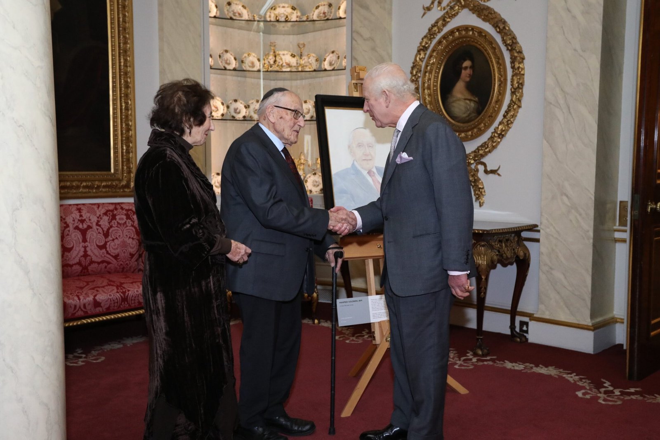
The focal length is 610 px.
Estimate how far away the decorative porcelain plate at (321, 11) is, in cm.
595.7
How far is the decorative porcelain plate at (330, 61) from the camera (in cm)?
594.5
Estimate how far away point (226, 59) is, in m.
5.86
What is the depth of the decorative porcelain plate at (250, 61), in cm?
598.8
